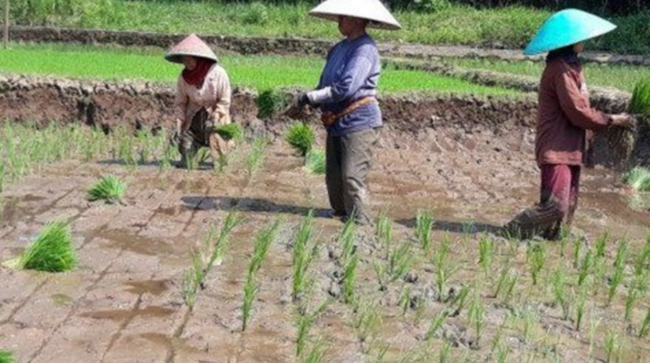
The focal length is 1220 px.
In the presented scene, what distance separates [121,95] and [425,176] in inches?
132

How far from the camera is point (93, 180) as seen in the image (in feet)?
26.6

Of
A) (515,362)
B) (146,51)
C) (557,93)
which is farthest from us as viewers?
(146,51)

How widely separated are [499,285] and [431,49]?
1476 cm

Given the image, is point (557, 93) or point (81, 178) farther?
point (81, 178)

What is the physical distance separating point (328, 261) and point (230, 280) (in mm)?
674

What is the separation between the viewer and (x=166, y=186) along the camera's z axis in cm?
802

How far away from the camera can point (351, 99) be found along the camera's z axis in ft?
23.1

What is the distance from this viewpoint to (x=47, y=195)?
24.3ft

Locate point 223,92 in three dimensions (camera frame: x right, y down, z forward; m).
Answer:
(-0.73, -0.63, 8.72)

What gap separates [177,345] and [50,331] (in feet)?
1.57

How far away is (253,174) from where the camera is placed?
29.1 ft

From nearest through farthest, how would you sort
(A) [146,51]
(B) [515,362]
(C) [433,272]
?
(B) [515,362]
(C) [433,272]
(A) [146,51]

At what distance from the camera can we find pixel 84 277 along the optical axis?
5.32 meters

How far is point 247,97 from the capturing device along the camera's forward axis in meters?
11.3

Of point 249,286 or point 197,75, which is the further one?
point 197,75

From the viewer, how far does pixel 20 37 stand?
1933cm

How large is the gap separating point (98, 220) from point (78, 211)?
0.99 feet

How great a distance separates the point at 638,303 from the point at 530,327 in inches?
33.2

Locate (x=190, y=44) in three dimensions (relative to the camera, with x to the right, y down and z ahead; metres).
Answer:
(-0.95, -0.96, 8.57)

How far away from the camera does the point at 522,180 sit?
375 inches

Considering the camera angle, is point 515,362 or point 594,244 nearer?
point 515,362

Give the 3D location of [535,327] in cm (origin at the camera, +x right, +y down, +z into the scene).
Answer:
(85, 59, 492)
